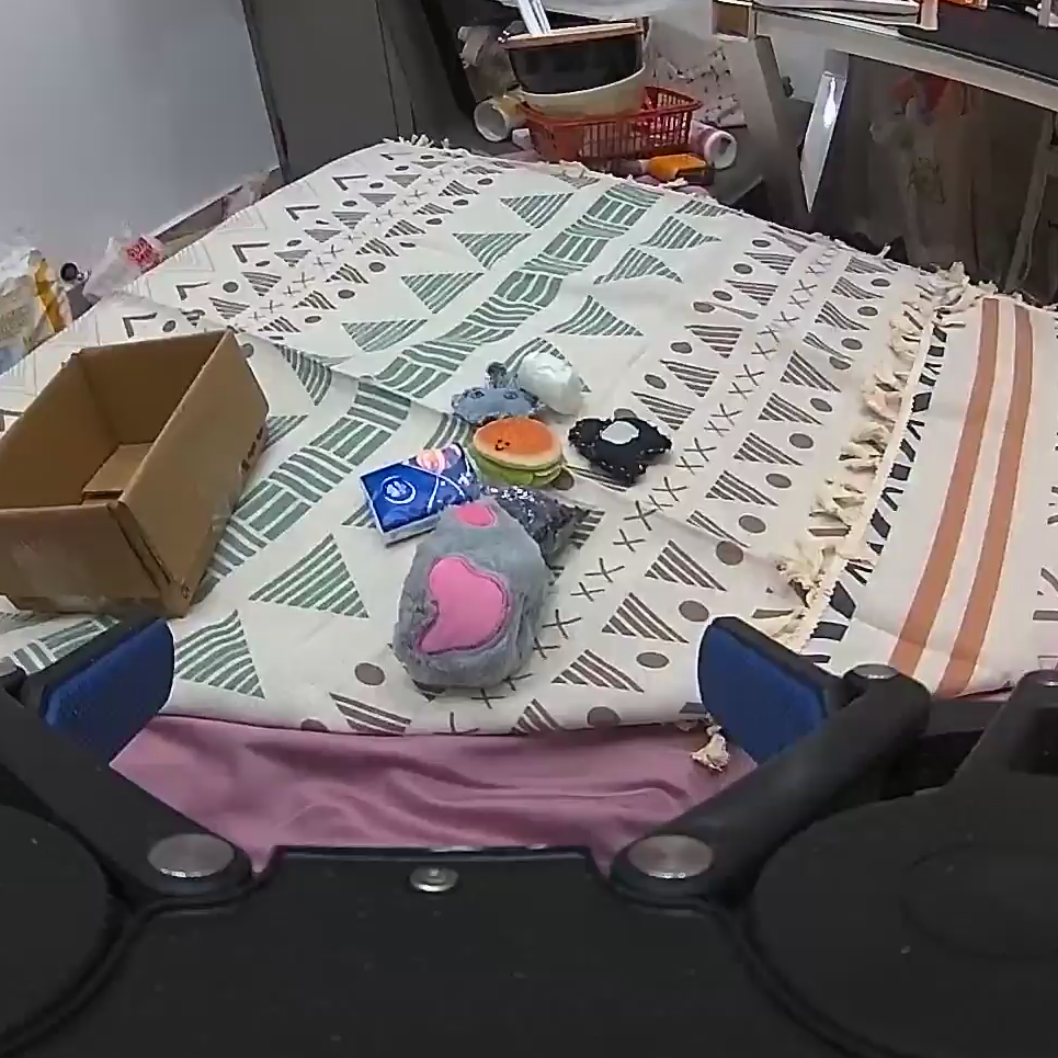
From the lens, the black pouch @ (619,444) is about 53.2 cm away.
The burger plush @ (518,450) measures 6.0 cm across.
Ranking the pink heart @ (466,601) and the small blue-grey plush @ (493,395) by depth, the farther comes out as the small blue-grey plush.
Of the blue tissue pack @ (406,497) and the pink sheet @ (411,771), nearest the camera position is the pink sheet.
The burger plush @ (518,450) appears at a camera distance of 51.2 cm.
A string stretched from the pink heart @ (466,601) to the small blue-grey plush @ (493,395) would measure 21.0 cm.
